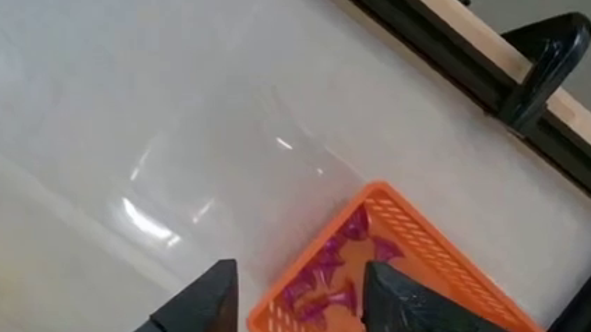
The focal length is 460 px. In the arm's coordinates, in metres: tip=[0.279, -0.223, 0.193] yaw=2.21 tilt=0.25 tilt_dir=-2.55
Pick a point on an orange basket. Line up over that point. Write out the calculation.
Orange basket: at (303, 322)
Where the gripper would land: (280, 205)
Error right in the picture ≈ 0.017 m
Error up in the picture ≈ -0.081 m
Picture right, in the arm's axes = (cos(yaw), sin(yaw)) = (cos(2.21), sin(2.21)) = (-0.597, 0.803)
Picture up, in the arm's axes = (-sin(yaw), cos(yaw)) = (-0.803, -0.597)
Move = error right × picture right + error up × picture up = 0.017 × (-0.597, 0.803) + (-0.081) × (-0.803, -0.597) = (0.055, 0.062) m
New position = tip + move = (0.279, -0.223) + (0.055, 0.062) = (0.334, -0.161) m
Length of the move = √(0.055² + 0.062²) = 0.083 m
Lined up to begin with (within 0.02 m)? 0.083 ≥ 0.02, so no
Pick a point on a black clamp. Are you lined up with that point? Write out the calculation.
Black clamp: at (552, 39)
Where the gripper would land: (280, 205)
Error right in the picture ≈ 0.170 m
Error up in the picture ≈ 0.107 m
Picture right, in the arm's axes = (cos(yaw), sin(yaw)) = (cos(2.21), sin(2.21)) = (-0.597, 0.803)
Picture up, in the arm's axes = (-sin(yaw), cos(yaw)) = (-0.803, -0.597)
Move = error right × picture right + error up × picture up = 0.170 × (-0.597, 0.803) + 0.107 × (-0.803, -0.597) = (-0.187, 0.073) m
New position = tip + move = (0.279, -0.223) + (-0.187, 0.073) = (0.092, -0.150) m
Length of the move = √((-0.187)² + 0.073²) = 0.201 m
Lined up (within 0.02 m)? 0.201 ≥ 0.02, so no
